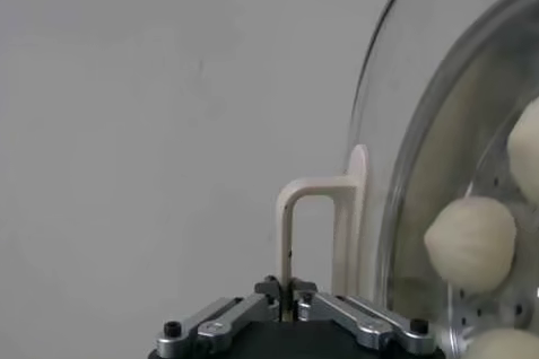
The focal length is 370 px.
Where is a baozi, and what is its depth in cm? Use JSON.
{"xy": [470, 235], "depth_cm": 27.7}
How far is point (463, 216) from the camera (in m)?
0.286
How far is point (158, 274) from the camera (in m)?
0.551
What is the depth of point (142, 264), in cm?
54.7
